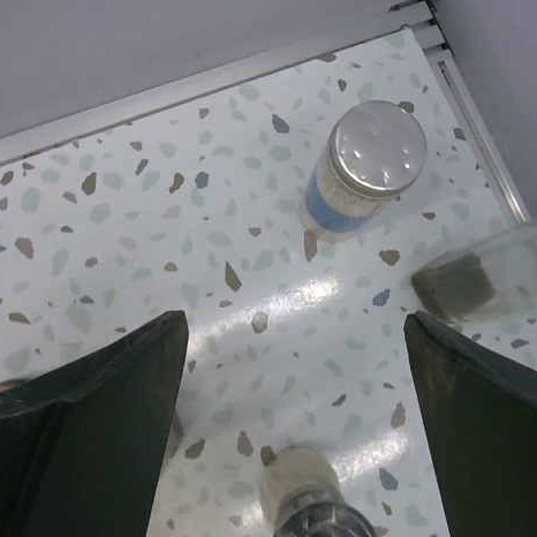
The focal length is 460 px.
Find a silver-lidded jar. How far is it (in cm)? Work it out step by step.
Position in the image: (375, 151)
Endpoints: (327, 140), (387, 200)
Apparent size = sqrt((387 - 327)**2 + (200 - 140)**2) = 85 px
Real size ~ 5.1 cm
Distance from the camera = focal length * real size / apparent size = 460 * 5.1 / 85 = 27.6 cm
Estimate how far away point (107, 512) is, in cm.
9.2
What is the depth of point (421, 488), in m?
0.387
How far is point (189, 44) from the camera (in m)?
0.392
